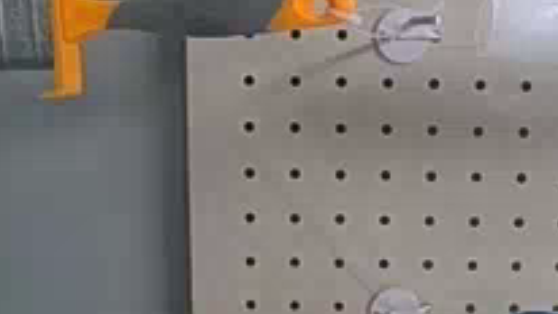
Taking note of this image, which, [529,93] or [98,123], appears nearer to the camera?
[529,93]

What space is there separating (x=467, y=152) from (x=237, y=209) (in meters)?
0.151

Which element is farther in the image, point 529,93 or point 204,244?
point 204,244

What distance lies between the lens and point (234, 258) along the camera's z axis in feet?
1.271

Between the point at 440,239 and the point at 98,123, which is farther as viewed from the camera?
the point at 98,123

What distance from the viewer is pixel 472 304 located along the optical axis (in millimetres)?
366

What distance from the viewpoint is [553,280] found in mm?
357

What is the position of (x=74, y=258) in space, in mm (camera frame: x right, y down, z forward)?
(-141, 73, 435)

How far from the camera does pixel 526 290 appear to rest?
1.180 ft

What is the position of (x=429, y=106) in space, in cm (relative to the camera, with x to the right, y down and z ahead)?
(9.5, -3.2, 36.3)

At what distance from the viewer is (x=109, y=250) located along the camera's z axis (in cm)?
43.1

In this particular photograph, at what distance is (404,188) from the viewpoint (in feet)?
1.206

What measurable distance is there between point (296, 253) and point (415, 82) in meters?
0.133

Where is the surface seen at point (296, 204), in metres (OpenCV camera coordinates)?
(0.013, 0.031, 0.379)

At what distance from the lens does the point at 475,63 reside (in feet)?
1.171

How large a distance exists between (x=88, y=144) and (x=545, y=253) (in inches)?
12.43

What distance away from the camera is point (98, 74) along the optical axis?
0.422 metres

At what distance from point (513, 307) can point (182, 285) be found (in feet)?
0.749

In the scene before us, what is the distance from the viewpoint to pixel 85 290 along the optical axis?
17.17 inches

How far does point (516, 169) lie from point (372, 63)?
0.113 meters

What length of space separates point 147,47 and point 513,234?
0.890 ft
